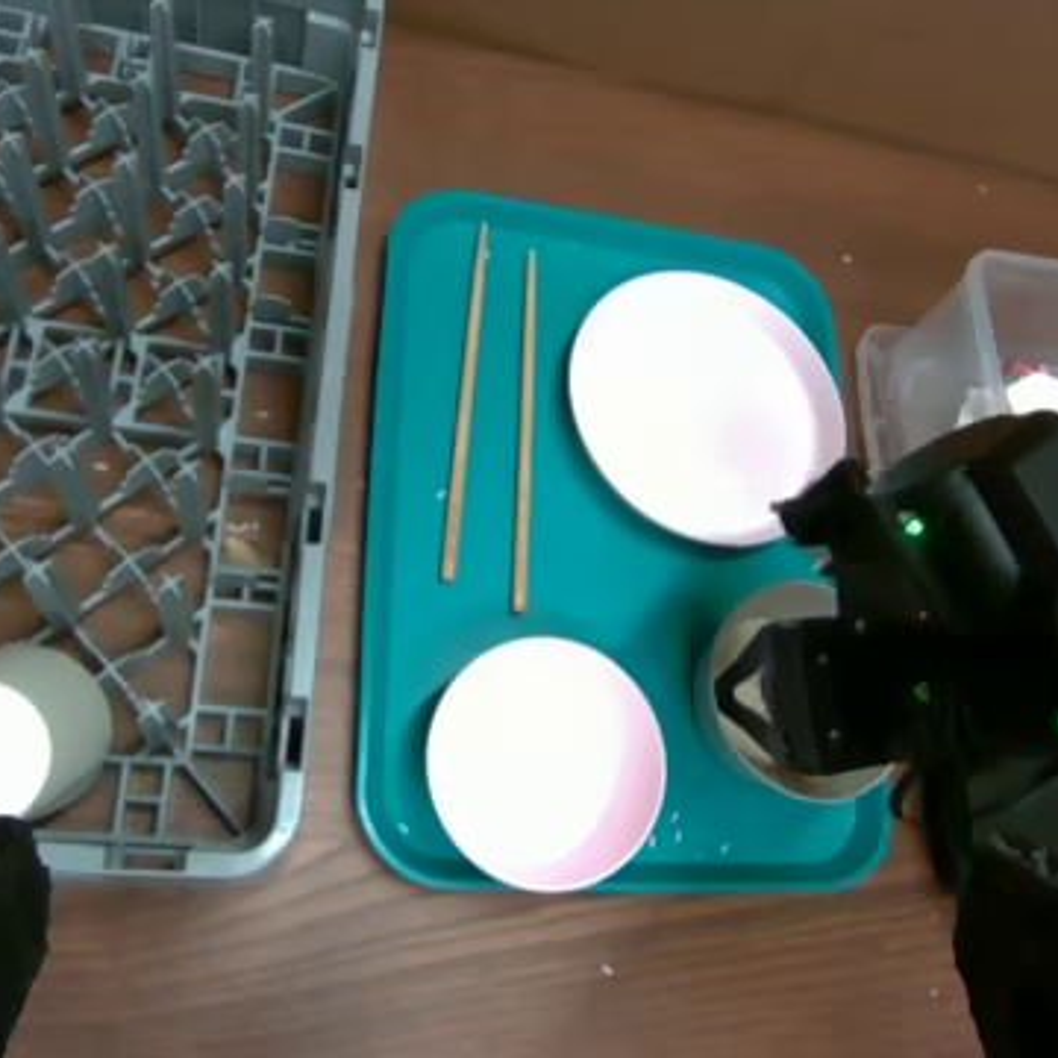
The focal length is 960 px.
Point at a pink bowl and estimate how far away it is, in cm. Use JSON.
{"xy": [545, 753], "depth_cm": 48.1}
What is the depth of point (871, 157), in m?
0.73
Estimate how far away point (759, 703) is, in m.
0.47
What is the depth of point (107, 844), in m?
0.35
